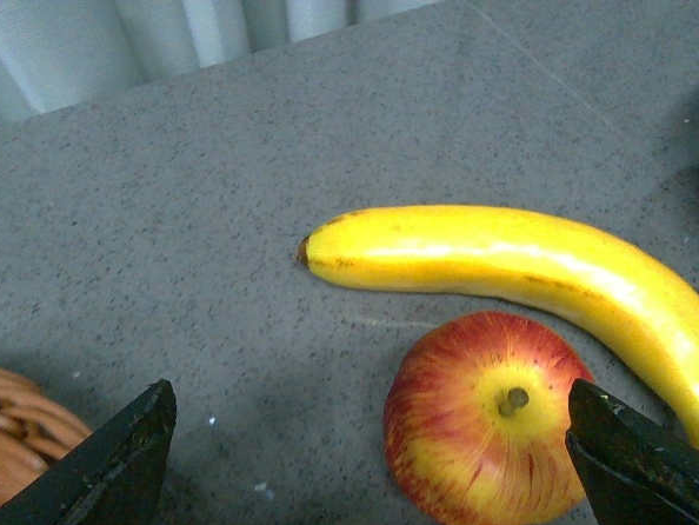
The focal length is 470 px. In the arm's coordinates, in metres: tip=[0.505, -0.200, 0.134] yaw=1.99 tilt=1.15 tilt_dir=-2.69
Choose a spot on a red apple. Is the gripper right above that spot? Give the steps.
Red apple: at (487, 426)
Spot straight below the gripper: (354, 495)
Gap right in the picture ≈ 0.037 m
Gap up in the picture ≈ 0.004 m
Picture right, in the arm's axes = (cos(yaw), sin(yaw)) = (cos(1.99), sin(1.99)) = (-0.407, 0.913)
Picture up, in the arm's axes = (-sin(yaw), cos(yaw)) = (-0.913, -0.407)
Move = gap right × picture right + gap up × picture up = 0.037 × (-0.407, 0.913) + 0.004 × (-0.913, -0.407) = (-0.019, 0.032) m
Goal = tip + move = (0.505, -0.200) + (-0.019, 0.032) = (0.486, -0.168) m
Length of the move = √((-0.019)² + 0.032²) = 0.037 m
Lined up (within 0.02 m)? 0.037 ≥ 0.02, so no
